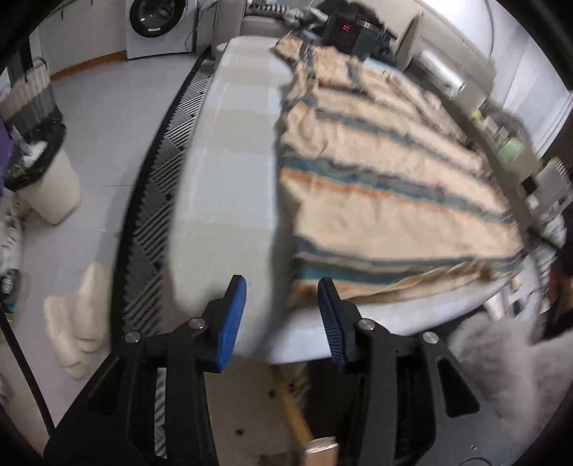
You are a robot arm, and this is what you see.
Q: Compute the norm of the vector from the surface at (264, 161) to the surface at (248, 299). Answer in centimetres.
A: 13.0
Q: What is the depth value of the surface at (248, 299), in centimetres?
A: 14.3
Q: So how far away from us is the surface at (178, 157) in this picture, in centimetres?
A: 80.4
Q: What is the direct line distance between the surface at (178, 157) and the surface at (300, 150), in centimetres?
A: 75.9
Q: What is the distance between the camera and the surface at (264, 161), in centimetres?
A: 20.8
